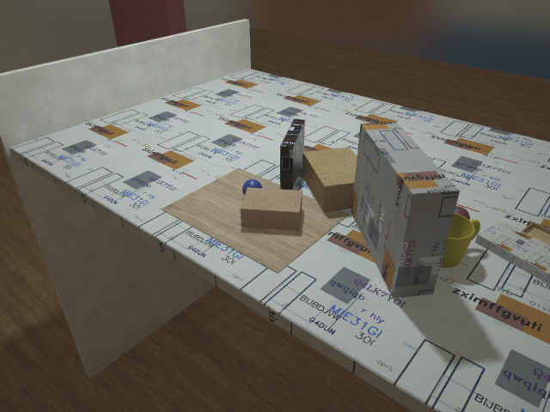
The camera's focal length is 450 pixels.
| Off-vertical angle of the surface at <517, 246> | 90 deg |
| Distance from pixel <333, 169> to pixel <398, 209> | 27.0 cm |
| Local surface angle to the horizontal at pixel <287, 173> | 90 deg |
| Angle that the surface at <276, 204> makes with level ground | 0 deg |
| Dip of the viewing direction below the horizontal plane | 33 deg |
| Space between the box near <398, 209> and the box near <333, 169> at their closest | 1.1 cm |
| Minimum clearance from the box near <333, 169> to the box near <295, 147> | 0.9 cm |
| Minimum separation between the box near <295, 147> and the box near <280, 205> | 6.5 cm |
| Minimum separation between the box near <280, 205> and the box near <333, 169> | 3.4 cm |
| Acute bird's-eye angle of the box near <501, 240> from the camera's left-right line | 56 deg |
